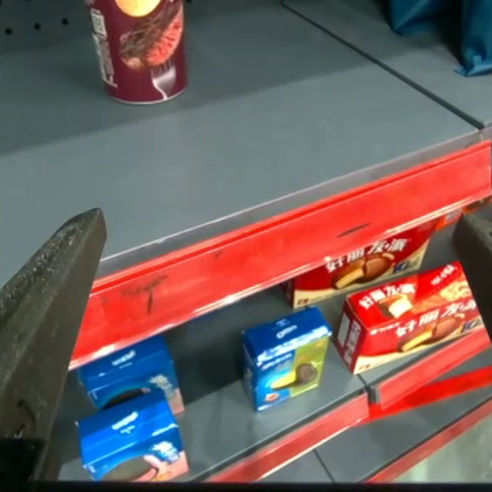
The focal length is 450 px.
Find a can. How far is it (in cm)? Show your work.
Location: (137, 25)
Edge pixels: (97, 53), (183, 49)
Span in the image = √((183 − 97)² + (53 − 49)²) = 86 px
Real span ≈ 5.6 cm
Distance from the camera = focal length × real span / span in the image = 450 × 5.6 / 86 = 29.3 cm
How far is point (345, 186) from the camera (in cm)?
26.1
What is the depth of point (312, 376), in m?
0.568
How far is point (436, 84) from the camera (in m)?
0.343
